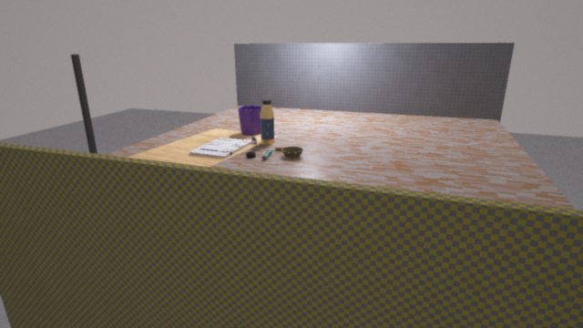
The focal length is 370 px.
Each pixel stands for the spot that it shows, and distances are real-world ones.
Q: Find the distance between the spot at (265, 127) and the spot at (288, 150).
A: 140mm
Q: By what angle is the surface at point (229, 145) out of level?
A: 0 deg
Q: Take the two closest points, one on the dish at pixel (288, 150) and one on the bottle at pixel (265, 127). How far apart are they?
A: 119mm
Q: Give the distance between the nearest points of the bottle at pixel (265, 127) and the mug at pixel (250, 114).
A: 80mm
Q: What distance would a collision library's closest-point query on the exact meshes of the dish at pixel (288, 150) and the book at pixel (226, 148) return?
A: 145mm
